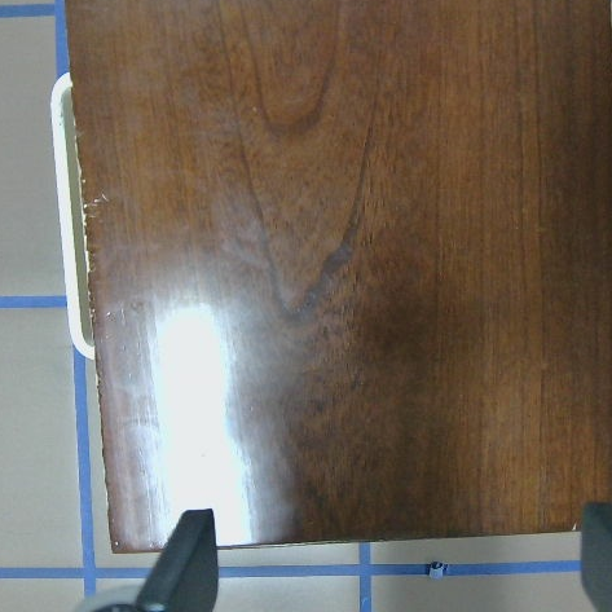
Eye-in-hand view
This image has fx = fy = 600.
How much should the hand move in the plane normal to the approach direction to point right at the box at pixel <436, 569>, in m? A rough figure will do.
Right 0.06 meters and down 0.21 meters
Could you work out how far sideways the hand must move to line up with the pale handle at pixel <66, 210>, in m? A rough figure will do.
Left 0.19 meters
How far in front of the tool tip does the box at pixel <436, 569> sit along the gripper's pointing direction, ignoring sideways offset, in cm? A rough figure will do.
34 centimeters
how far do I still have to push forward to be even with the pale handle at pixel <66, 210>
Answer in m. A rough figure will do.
0.23 meters
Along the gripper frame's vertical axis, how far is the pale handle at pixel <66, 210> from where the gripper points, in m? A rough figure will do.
Up 0.09 meters
